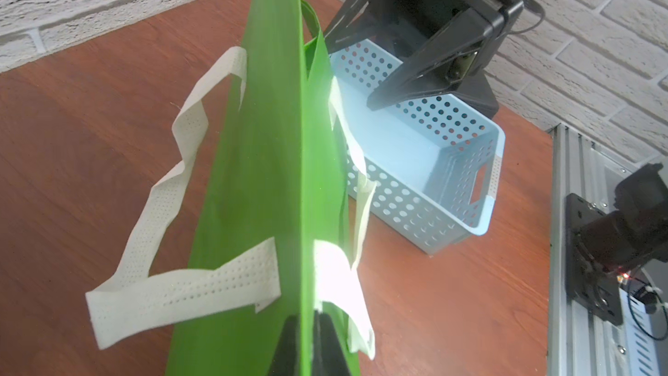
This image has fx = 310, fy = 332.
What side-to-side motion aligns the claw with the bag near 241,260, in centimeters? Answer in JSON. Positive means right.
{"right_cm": -2.5}

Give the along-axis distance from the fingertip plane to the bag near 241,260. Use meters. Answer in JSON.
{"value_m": 0.022}

